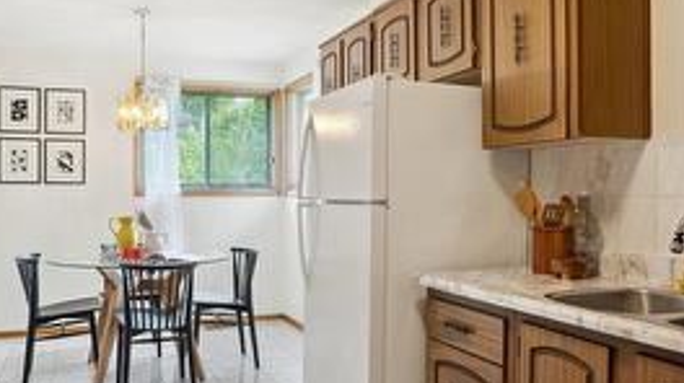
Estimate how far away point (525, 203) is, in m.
2.486
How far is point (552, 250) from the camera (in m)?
2.295
